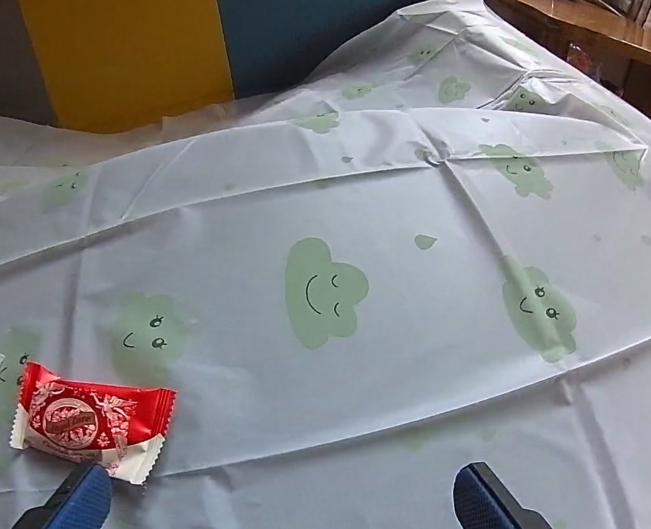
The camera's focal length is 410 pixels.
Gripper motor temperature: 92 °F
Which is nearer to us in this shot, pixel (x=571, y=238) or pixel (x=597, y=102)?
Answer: pixel (x=571, y=238)
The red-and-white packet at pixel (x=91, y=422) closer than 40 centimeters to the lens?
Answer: yes
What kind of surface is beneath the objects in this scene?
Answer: A creased white cloth or sheet with a green cloud print.
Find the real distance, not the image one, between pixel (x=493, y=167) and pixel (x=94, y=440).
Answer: 30.8 centimeters
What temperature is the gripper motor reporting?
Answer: The gripper motor is reporting 92 °F.
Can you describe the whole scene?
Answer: A wrinkled white cover with smiling green clouds and small droplets fills most of the view, and a shiny red and white packet rests on it at the lower left. Two dark gripper tips with blue pads reach in from the bottom edge. Behind the cover are grey, yellow and blue panels, with a brown wooden surface at the top right.
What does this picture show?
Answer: A small red and white wrapped packet lies on a white cloth printed with smiling green clouds, with two gripper fingertips at the bottom edge.
